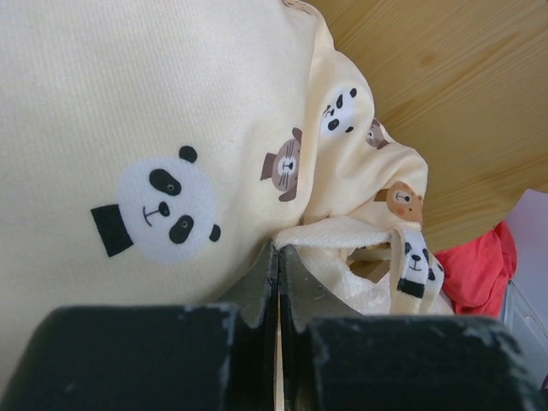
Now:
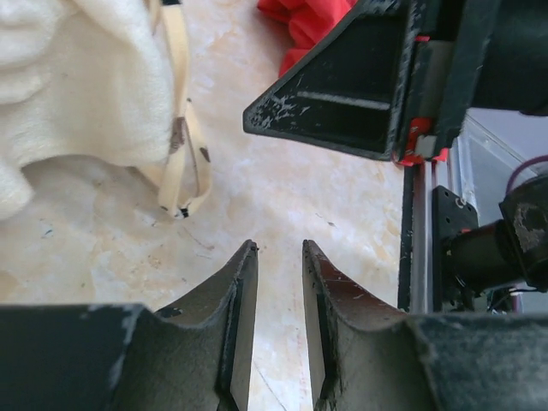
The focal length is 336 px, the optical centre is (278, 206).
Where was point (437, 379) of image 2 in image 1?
on the gripper
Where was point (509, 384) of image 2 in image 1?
on the gripper
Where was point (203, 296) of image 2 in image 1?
on the gripper
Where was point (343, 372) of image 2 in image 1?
on the gripper
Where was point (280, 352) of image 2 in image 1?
out of view
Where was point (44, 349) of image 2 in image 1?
on the gripper
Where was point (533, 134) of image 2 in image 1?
out of view
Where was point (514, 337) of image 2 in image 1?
on the gripper
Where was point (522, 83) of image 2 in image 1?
out of view
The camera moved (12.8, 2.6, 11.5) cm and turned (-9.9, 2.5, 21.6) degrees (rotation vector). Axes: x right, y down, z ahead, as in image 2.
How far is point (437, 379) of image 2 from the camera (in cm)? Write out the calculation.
In image 1: it moves with the camera, so can't triangulate
Depth by eye: about 3.0 cm
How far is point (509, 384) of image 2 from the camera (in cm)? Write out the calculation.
In image 1: it moves with the camera, so can't triangulate
Depth by eye: about 2.9 cm
